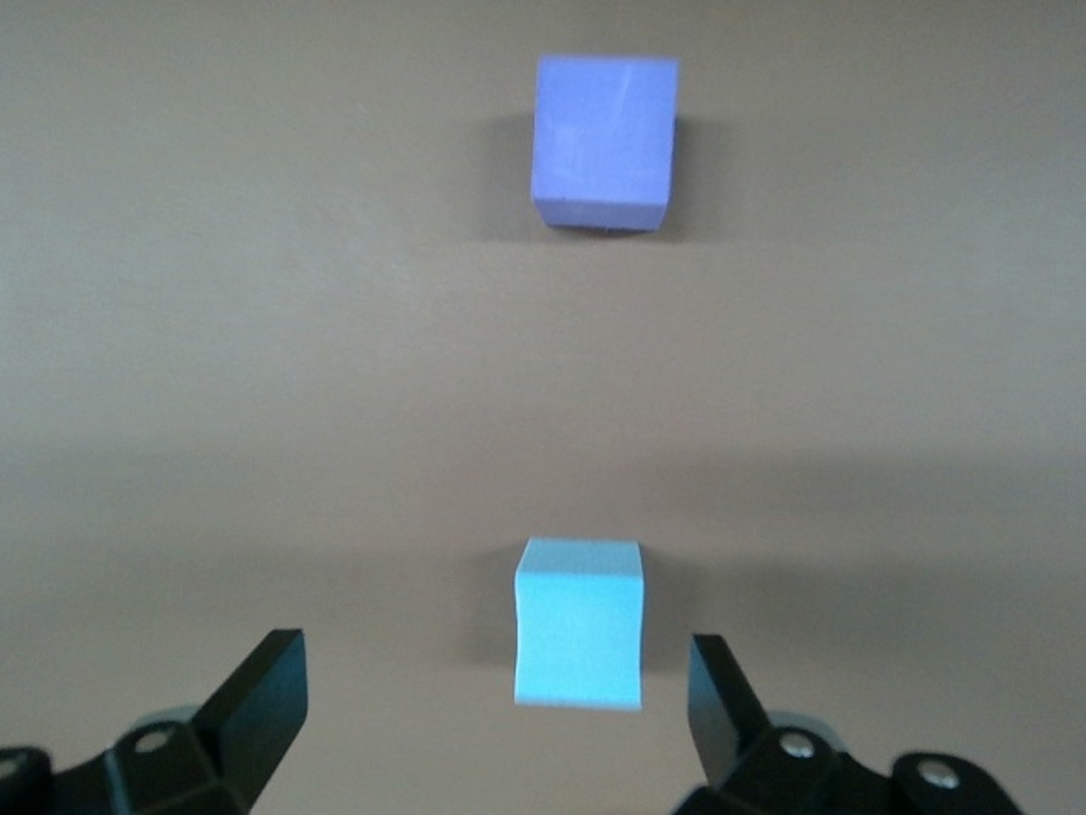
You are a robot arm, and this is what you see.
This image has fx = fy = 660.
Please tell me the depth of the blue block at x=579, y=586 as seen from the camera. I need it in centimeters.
29.9

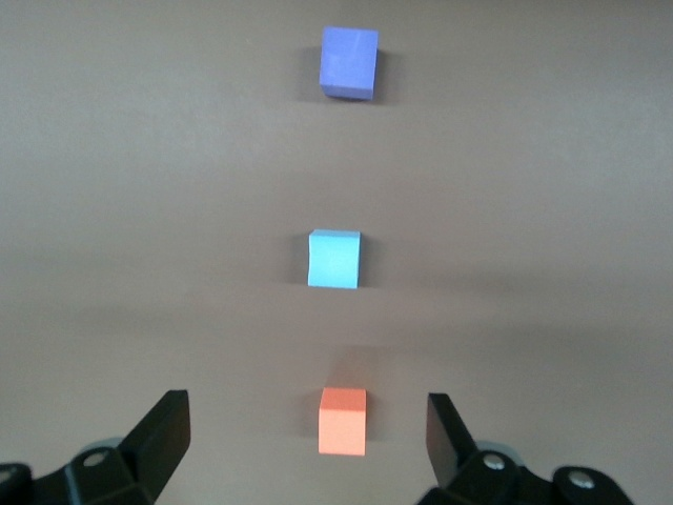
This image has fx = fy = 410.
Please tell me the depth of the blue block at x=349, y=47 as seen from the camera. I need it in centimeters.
43.9

